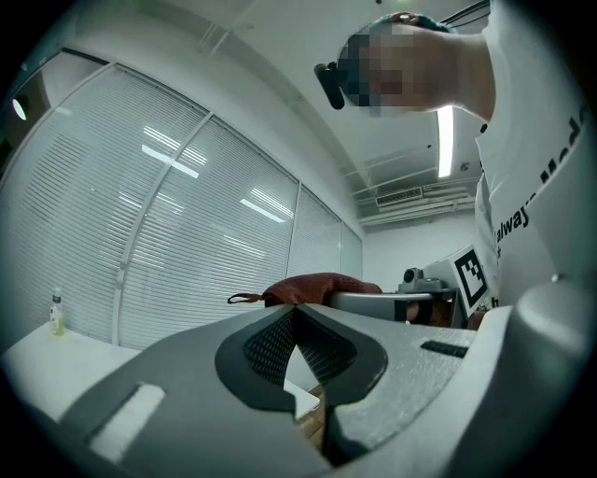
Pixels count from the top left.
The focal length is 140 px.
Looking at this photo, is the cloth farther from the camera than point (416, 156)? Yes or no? No.
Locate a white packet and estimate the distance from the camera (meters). No white packet visible.
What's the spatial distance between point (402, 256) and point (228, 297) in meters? 3.26
